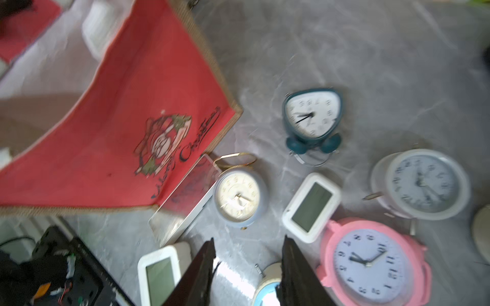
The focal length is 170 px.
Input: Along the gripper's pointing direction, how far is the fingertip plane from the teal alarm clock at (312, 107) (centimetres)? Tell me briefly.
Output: Around 20.8 centimeters to go.
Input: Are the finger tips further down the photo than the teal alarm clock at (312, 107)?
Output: Yes.
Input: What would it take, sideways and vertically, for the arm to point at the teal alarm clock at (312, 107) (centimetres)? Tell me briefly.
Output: Move 10.5 centimeters right and 2.6 centimeters up.
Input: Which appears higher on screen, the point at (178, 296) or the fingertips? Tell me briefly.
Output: The fingertips are higher in the frame.
